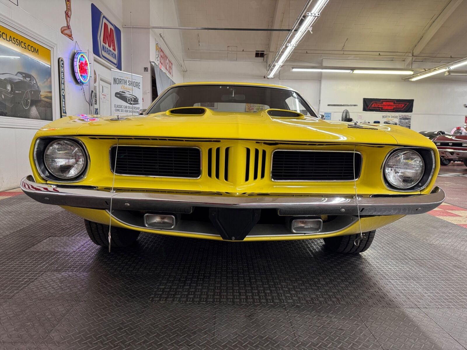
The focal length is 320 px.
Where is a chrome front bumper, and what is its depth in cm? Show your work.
Pixel: (230, 201)
Opposite edges: (21, 188), (436, 204)
Apparent span = √((436 - 21)² + (204 - 188)²) = 415 px
Real span ≈ 181.8 cm
Depth = focal length × real span / apparent span = 320 × 181.8 / 415 = 140.2 cm
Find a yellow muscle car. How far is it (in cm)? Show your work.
Pixel: (233, 170)
Opposite edges: (31, 164), (436, 173)
Apparent span = √((436 - 31)² + (173 - 164)²) = 405 px
Real span ≈ 188.8 cm
Depth = focal length × real span / apparent span = 320 × 188.8 / 405 = 149.2 cm
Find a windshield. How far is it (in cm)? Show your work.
Pixel: (231, 99)
Opposite edges: (160, 97), (304, 100)
Apparent span = √((304 - 160)² + (100 - 97)²) = 144 px
Real span ≈ 112.5 cm
Depth = focal length × real span / apparent span = 320 × 112.5 / 144 = 250.0 cm
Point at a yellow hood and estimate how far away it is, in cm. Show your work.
Pixel: (235, 129)
Opposite edges: (45, 126), (432, 143)
Apparent span = √((432 - 45)² + (143 - 126)²) = 387 px
Real span ≈ 176.6 cm
Depth = focal length × real span / apparent span = 320 × 176.6 / 387 = 146.0 cm
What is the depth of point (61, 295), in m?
1.540
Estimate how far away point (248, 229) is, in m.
1.410
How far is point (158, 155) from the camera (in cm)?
150.5
